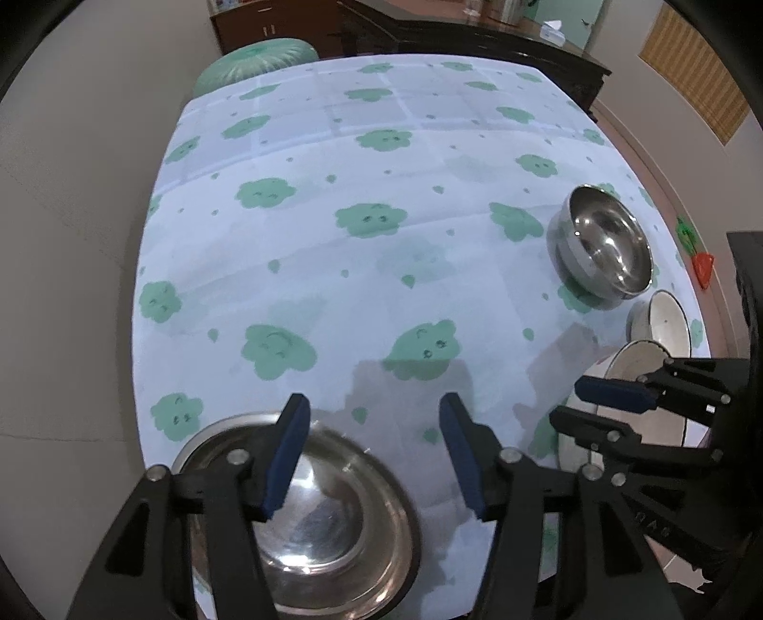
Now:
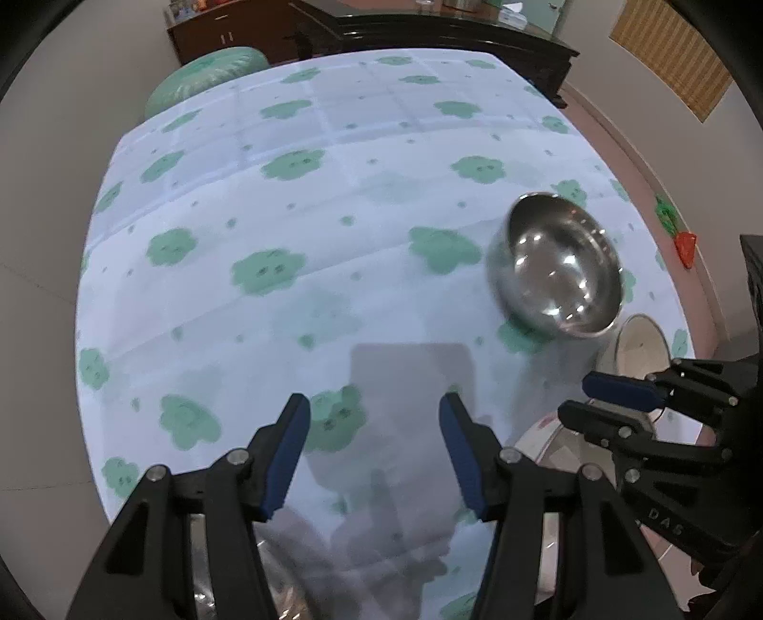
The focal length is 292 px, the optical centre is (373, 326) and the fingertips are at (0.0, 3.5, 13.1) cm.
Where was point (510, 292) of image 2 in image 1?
[569, 258]
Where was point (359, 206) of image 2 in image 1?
[447, 180]
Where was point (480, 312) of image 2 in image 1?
[544, 274]
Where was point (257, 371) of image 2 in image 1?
[360, 303]
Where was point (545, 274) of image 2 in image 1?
[593, 251]
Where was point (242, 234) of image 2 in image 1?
[344, 188]
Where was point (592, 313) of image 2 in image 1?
[630, 281]
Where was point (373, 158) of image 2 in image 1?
[453, 144]
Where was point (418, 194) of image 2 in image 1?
[493, 177]
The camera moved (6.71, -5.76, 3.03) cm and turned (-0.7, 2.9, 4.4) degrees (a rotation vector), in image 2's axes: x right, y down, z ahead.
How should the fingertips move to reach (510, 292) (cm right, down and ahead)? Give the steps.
Match in image 1: (569, 258)
Lens distortion: too large to triangulate
Depth by eye ≈ 20.5 cm
Right of the camera ≈ 10.4 cm
Down from the camera ≈ -2.6 cm
Offset = (right, down, depth) - fingertips = (10.4, -2.6, 20.5) - (0.0, 3.5, 13.1) = (10.4, -6.1, 7.4) cm
Between the fingers? no
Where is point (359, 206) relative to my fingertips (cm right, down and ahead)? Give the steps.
Match in image 1: (447, 180)
Lens distortion: too large to triangulate
Depth by eye ≈ 25.8 cm
Right of the camera ≈ -1.4 cm
Down from the camera ≈ -11.2 cm
Offset = (right, down, depth) - fingertips = (-1.4, -11.2, 25.8) - (0.0, 3.5, 13.1) = (-1.4, -14.7, 12.7) cm
Between the fingers? no
